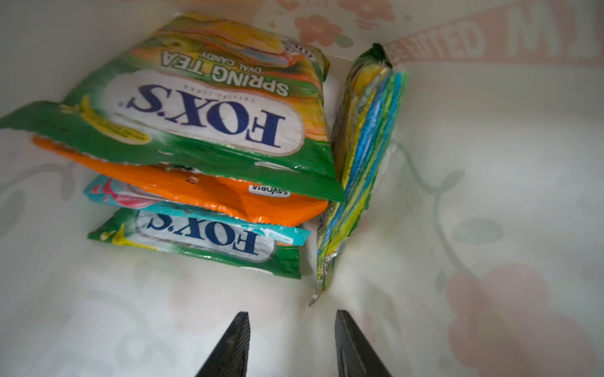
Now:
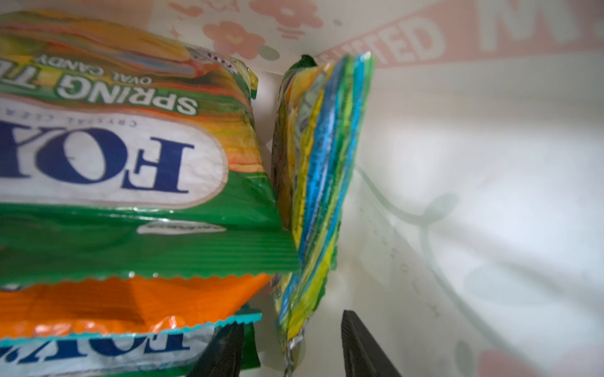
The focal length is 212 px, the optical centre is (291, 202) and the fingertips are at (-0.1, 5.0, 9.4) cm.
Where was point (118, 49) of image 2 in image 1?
[241, 45]
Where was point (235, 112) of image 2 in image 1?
[312, 95]
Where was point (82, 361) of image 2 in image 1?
[202, 242]
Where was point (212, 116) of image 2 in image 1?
[297, 98]
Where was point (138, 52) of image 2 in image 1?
[252, 47]
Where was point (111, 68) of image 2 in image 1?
[238, 61]
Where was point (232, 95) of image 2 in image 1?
[311, 81]
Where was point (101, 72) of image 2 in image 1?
[232, 63]
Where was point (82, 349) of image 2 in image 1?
[202, 235]
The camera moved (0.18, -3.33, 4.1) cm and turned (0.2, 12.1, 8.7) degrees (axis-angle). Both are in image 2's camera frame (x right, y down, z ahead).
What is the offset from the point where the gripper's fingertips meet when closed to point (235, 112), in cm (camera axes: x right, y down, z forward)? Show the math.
In image 1: (312, 95)
Lens distortion: small, but non-square pixels can throw off triangulation
Estimated depth ~ 9.8 cm
Right of the camera ~ -2.6 cm
Down from the camera ~ -3.9 cm
Offset = (right, down, depth) - fingertips = (-2.6, -3.9, 9.8) - (-0.1, 5.0, 9.4) = (-2.5, -8.9, 0.4) cm
Between the fingers? no
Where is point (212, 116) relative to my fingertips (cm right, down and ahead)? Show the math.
In image 1: (297, 98)
Lens distortion: small, but non-square pixels can throw off triangulation
Estimated depth ~ 9.1 cm
Right of the camera ~ -3.4 cm
Down from the camera ~ -3.5 cm
Offset = (right, down, depth) - fingertips = (-3.4, -3.5, 9.1) - (-0.1, 5.0, 9.4) = (-3.3, -8.5, -0.3) cm
Between the fingers? no
